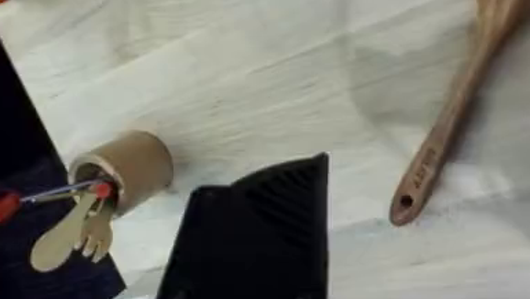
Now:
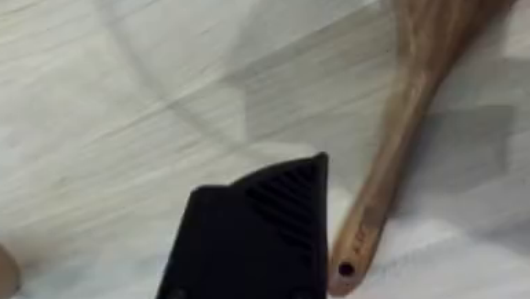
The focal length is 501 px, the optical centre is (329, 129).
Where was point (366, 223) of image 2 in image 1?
[427, 163]
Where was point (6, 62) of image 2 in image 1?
[203, 12]
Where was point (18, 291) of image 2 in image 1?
[169, 184]
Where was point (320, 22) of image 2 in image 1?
[415, 2]
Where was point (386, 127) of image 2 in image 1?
[453, 88]
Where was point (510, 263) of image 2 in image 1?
out of view
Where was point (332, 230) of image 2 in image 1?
[402, 172]
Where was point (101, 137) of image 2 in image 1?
[251, 72]
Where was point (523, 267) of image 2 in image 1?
out of view
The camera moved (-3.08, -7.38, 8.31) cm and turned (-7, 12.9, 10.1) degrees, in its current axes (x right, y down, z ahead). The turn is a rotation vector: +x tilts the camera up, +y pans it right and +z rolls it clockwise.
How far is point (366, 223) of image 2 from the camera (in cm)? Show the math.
In image 1: (427, 163)
Lens distortion: small
Corrected for the turn = (427, 163) rotated by (7, -12.9, -10.1) degrees = (312, 94)
Shift in y = 94 - 223 = -129 px
Pixels from centre = 94 - 129 = -35 px
Depth = (focal length · move down - pixels from centre · move ahead) / shift = (501 · (-7.38) - (-35) · 8.31) / (-129) = (-3697.38 - (-290.85)) / (-129) = -3406.53 / (-129) = 26.4 cm
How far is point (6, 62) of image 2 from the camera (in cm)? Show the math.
In image 1: (203, 12)
Lens distortion: small
Corrected for the turn = (203, 12) rotated by (7, -12.9, -10.1) degrees = (39, -31)
Shift in y = -31 - 62 = -93 px
Pixels from centre = -31 - 129 = -160 px
Depth = (focal length · move down - pixels from centre · move ahead) / shift = (501 · (-7.38) - (-160) · 8.31) / (-93) = (-3697.38 - (-1329.6)) / (-93) = -2367.78 / (-93) = 25.5 cm
